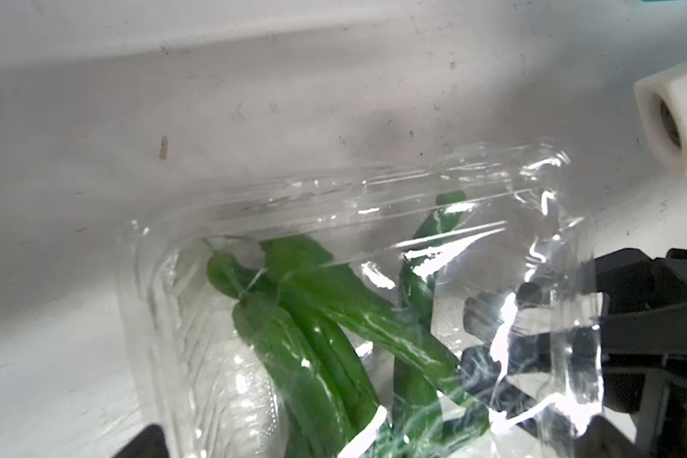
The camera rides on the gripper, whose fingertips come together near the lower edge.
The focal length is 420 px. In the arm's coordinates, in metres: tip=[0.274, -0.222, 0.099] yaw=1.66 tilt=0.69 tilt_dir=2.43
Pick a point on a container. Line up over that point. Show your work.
Container: pixel (245, 422)
Going straight down, the gripper lands at: (283, 361)
Offset right in the picture ≈ -0.006 m
Offset up in the picture ≈ -0.028 m
Picture right, in the arm's axes = (cos(yaw), sin(yaw)) = (cos(1.66), sin(1.66)) = (-0.089, 0.996)
Picture up, in the arm's axes = (-sin(yaw), cos(yaw)) = (-0.996, -0.089)
Move = offset right · picture right + offset up · picture up = -0.006 · (-0.089, 0.996) + (-0.028) · (-0.996, -0.089) = (0.028, -0.003) m
New position = tip + move = (0.274, -0.222) + (0.028, -0.003) = (0.302, -0.225) m
Distance to move = √(0.028² + (-0.003)²) = 0.028 m
Already lined up (within 0.02 m)? 0.028 ≥ 0.02, so no
